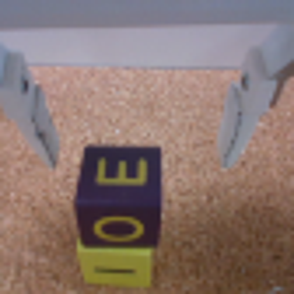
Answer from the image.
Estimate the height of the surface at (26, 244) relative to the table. Its height is 0.0 in.
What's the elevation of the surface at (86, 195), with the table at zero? It's 2.7 in up.
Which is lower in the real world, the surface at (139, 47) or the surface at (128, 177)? The surface at (139, 47) is lower.
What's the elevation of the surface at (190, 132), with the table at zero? Its height is 0.0 in.
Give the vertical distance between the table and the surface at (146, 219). It's 2.3 in up.
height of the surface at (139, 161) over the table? Its height is 2.7 in.
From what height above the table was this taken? It's 7.4 in up.
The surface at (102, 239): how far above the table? Its height is 1.7 in.
